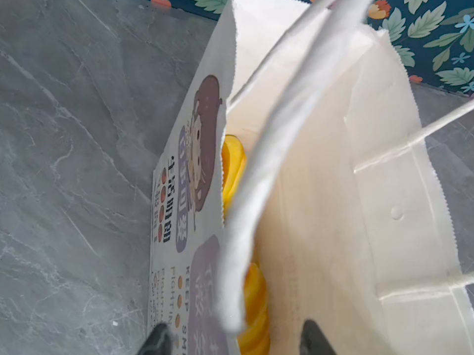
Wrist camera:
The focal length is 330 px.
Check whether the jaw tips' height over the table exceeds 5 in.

Yep.

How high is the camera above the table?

The camera is at 15.6 in.

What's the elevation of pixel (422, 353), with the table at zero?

Its height is 9.7 in.

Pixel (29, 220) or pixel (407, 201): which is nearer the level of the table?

Pixel (29, 220) is lower.

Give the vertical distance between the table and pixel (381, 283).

It's 9.1 in up.

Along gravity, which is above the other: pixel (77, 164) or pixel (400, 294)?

It's pixel (400, 294).

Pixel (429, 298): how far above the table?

It's 10.1 in up.

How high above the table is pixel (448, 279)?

It's 10.5 in up.

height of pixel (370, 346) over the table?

It's 8.5 in up.

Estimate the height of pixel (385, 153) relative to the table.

It's 9.9 in up.

